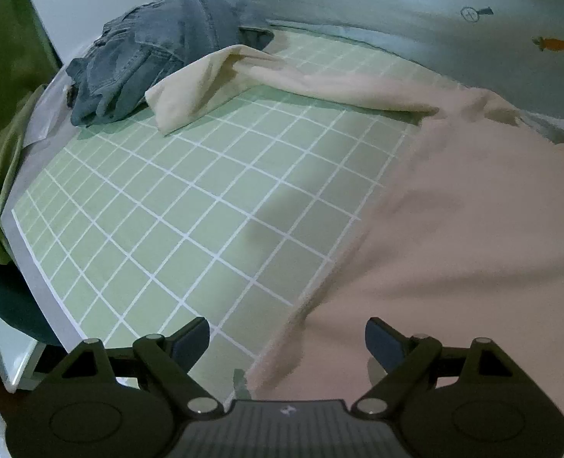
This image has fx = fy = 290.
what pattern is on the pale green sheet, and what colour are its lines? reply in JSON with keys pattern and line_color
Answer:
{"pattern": "grid", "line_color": "white"}
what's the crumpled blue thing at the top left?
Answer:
It's a piece of denim clothing, probably jeans.
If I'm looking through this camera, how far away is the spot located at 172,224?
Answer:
0.247 metres
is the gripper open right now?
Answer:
Yes, it's open.
